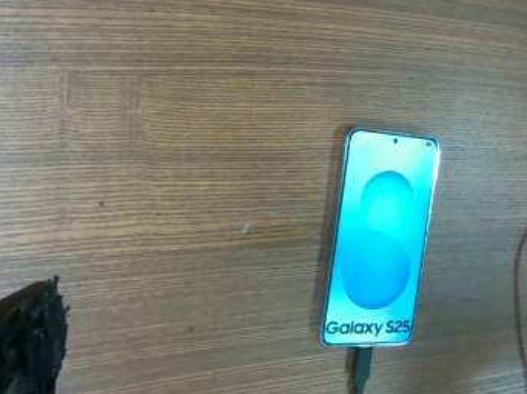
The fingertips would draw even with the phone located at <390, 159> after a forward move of 22cm.
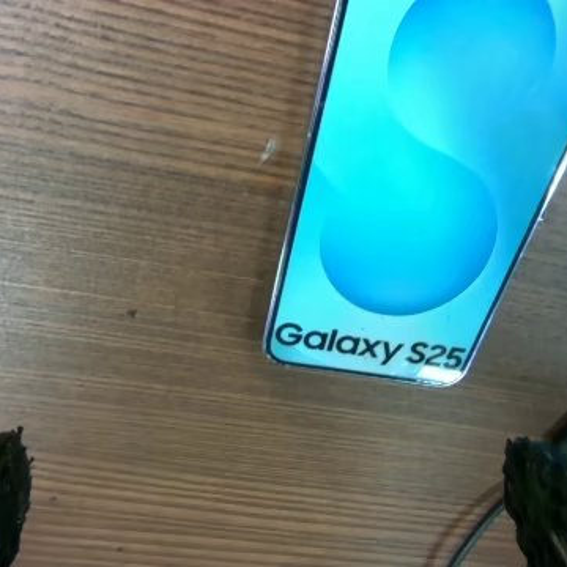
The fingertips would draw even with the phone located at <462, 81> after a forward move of 7cm.
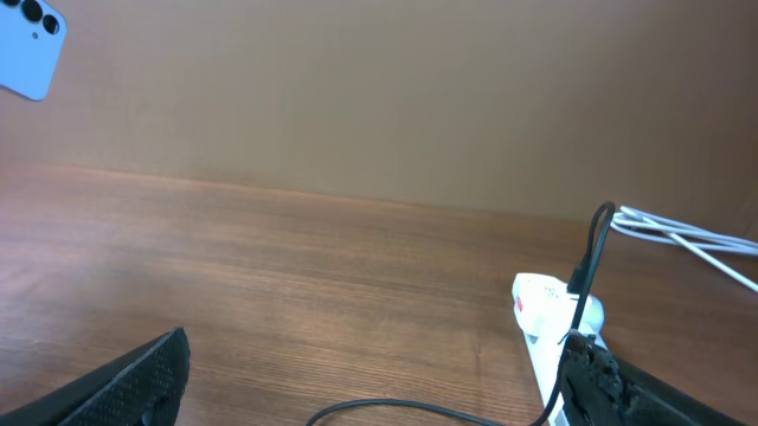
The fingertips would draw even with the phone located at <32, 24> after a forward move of 22cm.
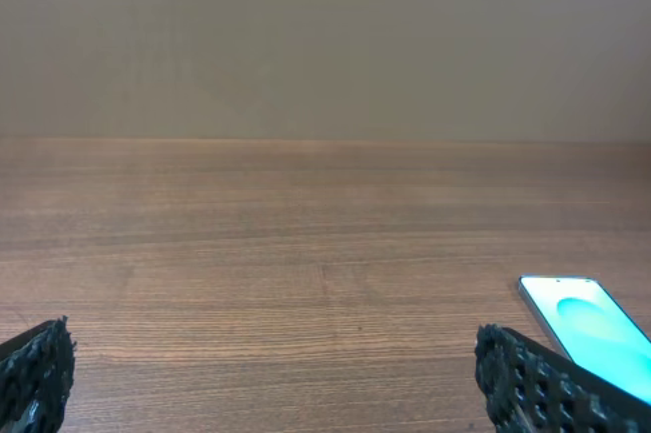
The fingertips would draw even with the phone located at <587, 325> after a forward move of 18cm.
